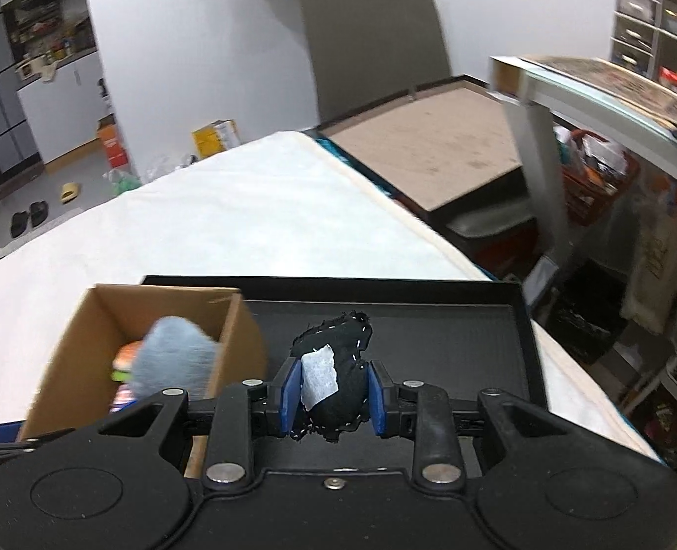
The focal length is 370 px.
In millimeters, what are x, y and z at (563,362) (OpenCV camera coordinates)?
(217, 84, 299)

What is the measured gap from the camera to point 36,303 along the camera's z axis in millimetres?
434

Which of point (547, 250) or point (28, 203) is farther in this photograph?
point (28, 203)

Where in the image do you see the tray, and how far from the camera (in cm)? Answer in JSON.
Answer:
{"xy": [448, 339], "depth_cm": 33.8}

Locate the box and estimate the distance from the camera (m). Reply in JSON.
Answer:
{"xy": [236, 339], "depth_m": 0.252}

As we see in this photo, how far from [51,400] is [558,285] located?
0.779 m

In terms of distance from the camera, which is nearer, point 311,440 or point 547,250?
point 311,440

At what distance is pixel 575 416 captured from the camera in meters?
0.259

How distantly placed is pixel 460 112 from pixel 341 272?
515 millimetres

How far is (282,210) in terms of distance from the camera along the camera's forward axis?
1.702 feet

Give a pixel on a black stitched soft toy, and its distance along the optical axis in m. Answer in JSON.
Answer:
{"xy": [342, 377], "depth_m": 0.123}

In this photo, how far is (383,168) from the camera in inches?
23.80

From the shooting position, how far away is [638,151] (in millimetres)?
207

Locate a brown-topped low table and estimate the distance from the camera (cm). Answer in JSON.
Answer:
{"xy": [438, 141], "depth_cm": 63.6}

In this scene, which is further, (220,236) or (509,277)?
(509,277)

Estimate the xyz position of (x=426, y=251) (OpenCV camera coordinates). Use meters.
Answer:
(0.104, -0.028, 0.426)

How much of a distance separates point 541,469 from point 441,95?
85.7 centimetres

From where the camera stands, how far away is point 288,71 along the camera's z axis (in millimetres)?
1512

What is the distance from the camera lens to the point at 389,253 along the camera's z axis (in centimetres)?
43.1

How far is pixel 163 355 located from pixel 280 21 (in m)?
1.634

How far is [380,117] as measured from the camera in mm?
715
